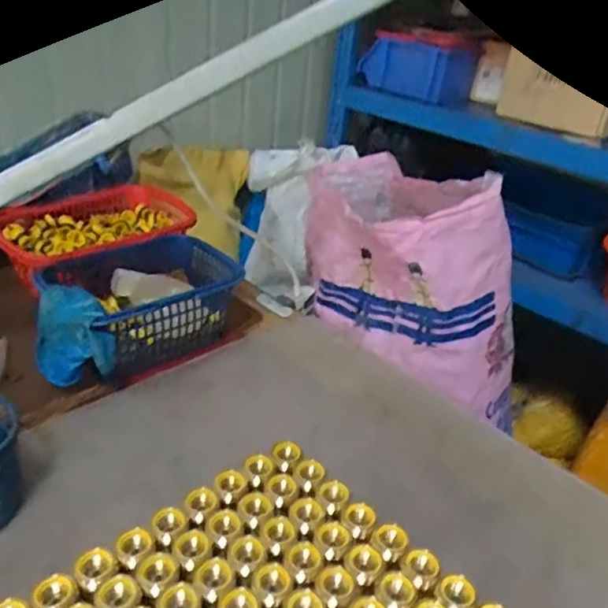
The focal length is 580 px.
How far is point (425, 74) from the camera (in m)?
1.29
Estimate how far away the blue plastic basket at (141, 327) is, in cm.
83.0
